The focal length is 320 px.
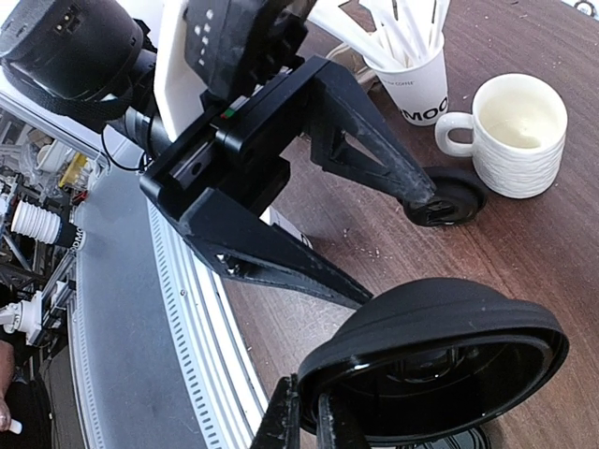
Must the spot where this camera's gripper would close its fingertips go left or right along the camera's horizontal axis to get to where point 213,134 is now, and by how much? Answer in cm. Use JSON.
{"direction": "left", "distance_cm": 4.0}

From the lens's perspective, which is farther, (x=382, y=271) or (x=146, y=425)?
(x=146, y=425)

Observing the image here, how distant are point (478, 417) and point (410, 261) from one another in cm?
22.6

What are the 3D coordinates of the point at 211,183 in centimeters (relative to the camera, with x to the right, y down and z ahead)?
(-4.2, -1.7, 13.8)

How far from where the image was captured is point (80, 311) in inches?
25.50

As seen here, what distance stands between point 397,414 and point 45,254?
4.24m

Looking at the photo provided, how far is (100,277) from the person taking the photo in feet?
2.09

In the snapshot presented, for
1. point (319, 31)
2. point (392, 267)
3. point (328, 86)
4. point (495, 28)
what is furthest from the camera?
point (319, 31)

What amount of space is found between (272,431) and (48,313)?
1.06m

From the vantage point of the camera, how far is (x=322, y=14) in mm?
240

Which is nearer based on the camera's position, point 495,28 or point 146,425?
point 495,28

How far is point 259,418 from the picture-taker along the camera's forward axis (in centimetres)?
33.3

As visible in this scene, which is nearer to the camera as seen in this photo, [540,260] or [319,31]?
[540,260]

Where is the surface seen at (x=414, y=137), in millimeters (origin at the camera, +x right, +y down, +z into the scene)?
(135, -103, 365)

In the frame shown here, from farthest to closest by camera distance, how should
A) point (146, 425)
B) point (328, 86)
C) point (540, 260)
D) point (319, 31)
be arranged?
point (319, 31) > point (146, 425) > point (540, 260) > point (328, 86)

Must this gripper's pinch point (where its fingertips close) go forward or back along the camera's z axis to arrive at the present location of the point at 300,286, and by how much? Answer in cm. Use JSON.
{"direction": "forward", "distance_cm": 4.6}

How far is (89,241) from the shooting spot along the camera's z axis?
2.413 feet

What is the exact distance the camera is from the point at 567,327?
0.21m

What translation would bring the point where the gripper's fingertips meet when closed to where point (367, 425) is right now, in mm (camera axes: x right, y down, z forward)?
(23, 24, 12)

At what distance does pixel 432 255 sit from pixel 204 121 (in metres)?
0.26

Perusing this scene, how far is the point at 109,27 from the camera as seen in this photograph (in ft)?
0.35

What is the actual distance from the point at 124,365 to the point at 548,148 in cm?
69.2

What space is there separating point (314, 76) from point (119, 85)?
0.327 feet

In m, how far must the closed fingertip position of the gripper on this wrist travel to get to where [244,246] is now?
0.05

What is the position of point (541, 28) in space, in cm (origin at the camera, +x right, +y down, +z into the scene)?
(34.6, -28.3, 31.2)

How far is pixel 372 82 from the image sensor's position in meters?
0.42

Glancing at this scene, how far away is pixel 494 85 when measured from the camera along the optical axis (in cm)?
24.7
